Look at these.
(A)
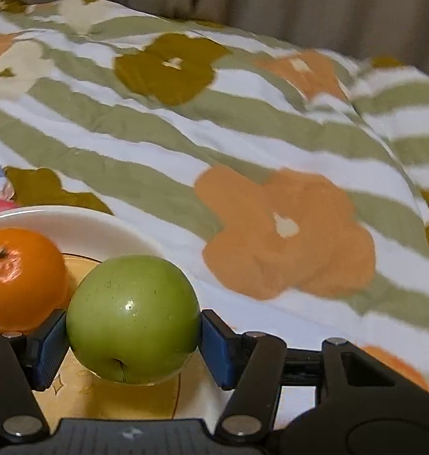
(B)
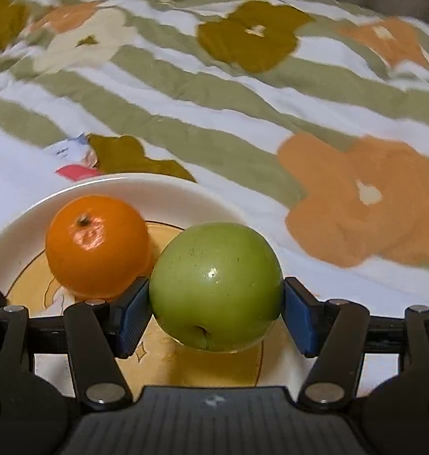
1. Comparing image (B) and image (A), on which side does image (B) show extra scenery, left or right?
left
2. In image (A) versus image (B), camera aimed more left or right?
right
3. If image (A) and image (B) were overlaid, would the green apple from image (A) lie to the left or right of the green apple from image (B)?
left
